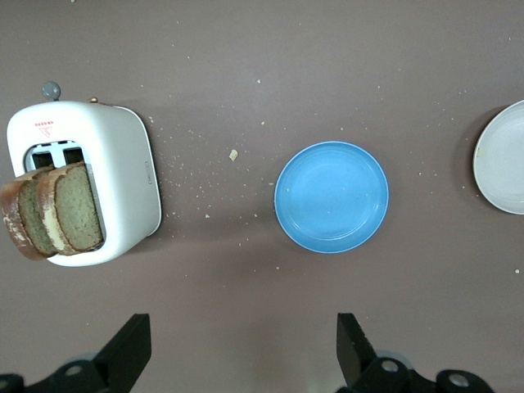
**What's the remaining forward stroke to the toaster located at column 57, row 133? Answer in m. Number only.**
0.247

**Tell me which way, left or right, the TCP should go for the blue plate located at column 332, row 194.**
right

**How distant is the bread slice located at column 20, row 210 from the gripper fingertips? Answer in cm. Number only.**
32.6

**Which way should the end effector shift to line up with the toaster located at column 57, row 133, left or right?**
left

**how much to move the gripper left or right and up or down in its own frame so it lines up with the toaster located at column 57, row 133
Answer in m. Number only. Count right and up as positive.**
(-0.253, 0.126)

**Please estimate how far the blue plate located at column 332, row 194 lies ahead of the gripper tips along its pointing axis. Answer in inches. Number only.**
16.1

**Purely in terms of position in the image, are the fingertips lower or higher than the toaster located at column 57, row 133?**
lower

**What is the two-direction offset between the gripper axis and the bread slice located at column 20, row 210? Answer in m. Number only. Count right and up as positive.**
(-0.263, 0.033)

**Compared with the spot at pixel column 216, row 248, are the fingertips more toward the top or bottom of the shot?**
bottom

